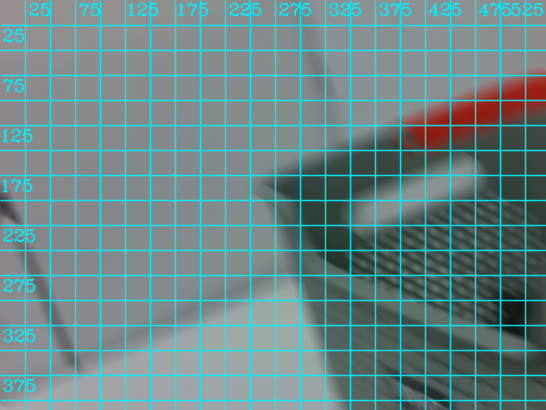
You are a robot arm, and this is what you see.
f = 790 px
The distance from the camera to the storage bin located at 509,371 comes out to 29.4 cm.
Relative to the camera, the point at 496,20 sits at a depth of 64.5 cm.
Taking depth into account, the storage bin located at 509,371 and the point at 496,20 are 42.0 cm apart.
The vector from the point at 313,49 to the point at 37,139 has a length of 32.0 cm.
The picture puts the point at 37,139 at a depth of 82.3 cm.
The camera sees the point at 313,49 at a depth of 91.6 cm.
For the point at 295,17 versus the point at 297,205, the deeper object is the point at 295,17.
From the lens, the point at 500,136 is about 57.1 cm away.
